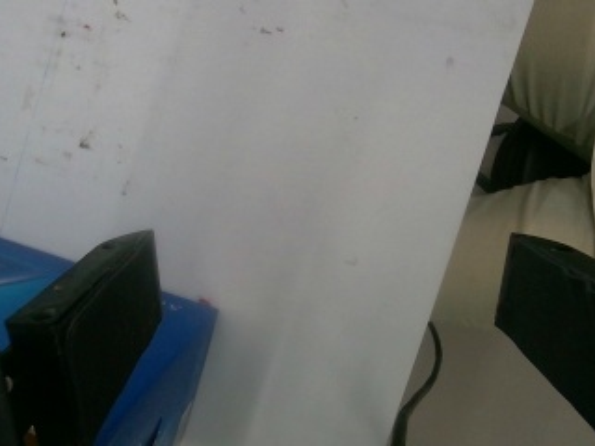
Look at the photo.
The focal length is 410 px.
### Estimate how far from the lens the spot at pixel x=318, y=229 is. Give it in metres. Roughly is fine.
0.28 metres

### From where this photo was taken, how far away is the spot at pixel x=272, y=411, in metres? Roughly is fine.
0.29 metres

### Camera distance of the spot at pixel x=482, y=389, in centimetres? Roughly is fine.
94 centimetres

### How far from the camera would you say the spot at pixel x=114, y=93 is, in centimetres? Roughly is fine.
28 centimetres

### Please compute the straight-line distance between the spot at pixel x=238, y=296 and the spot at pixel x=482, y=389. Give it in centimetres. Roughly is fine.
87 centimetres

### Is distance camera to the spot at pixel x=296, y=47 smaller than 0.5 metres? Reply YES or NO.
YES

